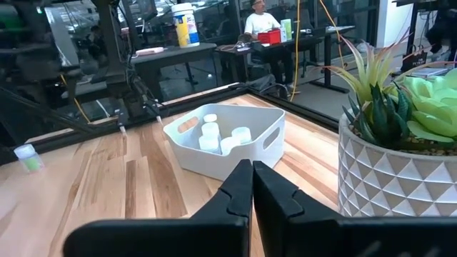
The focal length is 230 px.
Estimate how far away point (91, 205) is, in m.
0.390
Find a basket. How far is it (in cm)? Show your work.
Position in the image: (262, 118)
Opposite edges: (169, 140), (283, 145)
Size in the image = √((283 - 169)² + (145 - 140)²) = 114 px
True size ≈ 20.7 cm
Distance from the camera = focal length · true size / size in the image = 230 · 20.7 / 114 = 41.8 cm
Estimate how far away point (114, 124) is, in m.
0.710
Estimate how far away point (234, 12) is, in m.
2.992
